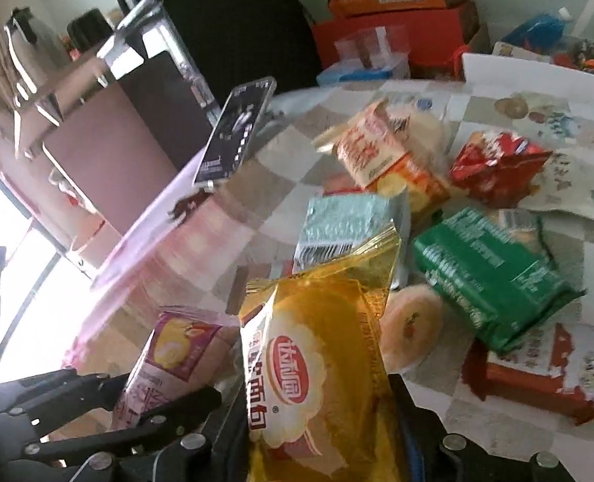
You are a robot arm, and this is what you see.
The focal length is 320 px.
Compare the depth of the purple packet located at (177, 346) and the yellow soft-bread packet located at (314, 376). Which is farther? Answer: The purple packet
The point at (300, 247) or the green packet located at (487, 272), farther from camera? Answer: The point at (300, 247)
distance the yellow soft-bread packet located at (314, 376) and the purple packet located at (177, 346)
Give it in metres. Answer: 0.095 meters
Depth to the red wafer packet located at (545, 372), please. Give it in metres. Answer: 0.101 meters
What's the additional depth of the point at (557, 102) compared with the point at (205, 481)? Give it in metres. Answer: 0.199 meters
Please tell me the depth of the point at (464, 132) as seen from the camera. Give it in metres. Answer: 0.273 meters
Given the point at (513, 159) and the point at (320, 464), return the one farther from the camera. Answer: The point at (513, 159)
